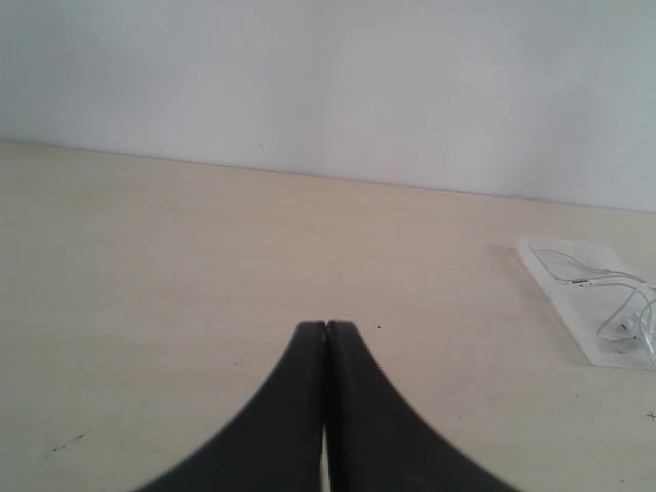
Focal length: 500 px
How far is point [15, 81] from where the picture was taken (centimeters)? 62.2cm
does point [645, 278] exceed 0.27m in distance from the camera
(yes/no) yes
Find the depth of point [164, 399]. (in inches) 13.5in
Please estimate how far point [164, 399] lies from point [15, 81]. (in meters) 0.486m
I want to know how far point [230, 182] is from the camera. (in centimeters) 65.0cm
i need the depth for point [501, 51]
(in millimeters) 636mm
